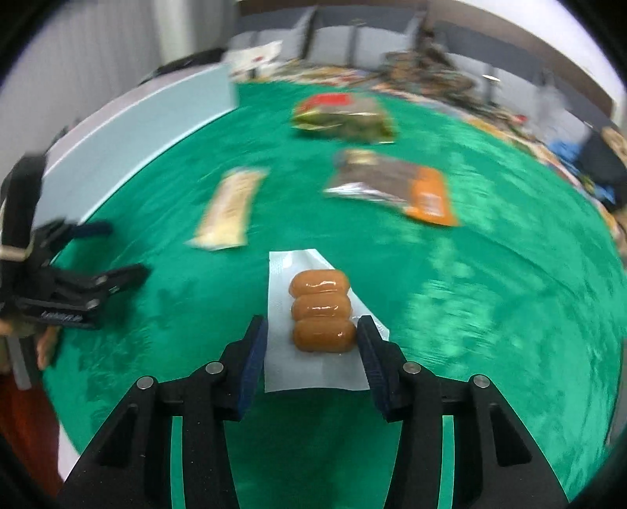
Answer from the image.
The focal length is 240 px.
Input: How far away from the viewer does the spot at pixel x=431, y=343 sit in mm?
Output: 127 mm
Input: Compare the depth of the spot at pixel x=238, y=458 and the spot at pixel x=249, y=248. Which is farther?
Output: The spot at pixel x=249, y=248
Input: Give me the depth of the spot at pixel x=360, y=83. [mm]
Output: 693 mm
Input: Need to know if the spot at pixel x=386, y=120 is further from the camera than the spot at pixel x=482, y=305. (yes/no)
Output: Yes
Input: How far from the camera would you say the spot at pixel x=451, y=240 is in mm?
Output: 173 mm
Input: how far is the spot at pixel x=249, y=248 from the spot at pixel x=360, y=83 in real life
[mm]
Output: 846 mm
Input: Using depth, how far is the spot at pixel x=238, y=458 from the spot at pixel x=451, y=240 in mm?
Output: 212 mm
